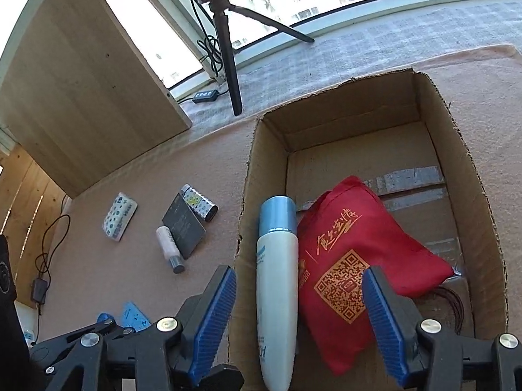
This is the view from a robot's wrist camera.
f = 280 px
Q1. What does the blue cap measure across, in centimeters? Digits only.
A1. 2.9

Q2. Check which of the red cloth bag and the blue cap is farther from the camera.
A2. blue cap

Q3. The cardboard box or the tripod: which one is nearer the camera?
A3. cardboard box

